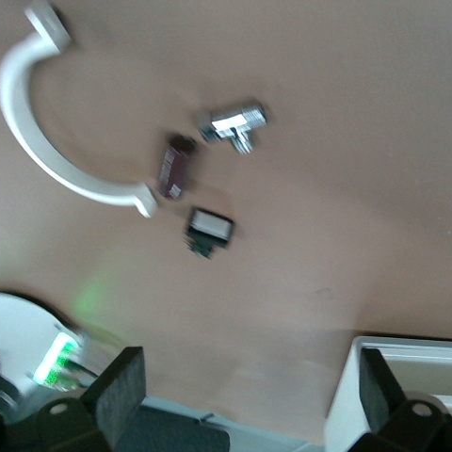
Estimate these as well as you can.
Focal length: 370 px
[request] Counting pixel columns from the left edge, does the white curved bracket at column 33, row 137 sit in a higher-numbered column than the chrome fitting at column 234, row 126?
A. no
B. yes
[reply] A. no
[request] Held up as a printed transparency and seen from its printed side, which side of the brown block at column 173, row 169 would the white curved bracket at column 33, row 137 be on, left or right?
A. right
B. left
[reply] B. left
